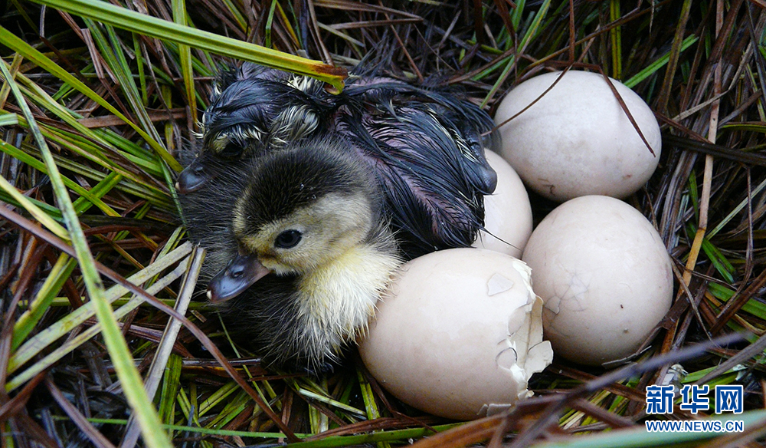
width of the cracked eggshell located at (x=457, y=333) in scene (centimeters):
5
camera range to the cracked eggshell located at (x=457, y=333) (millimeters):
208
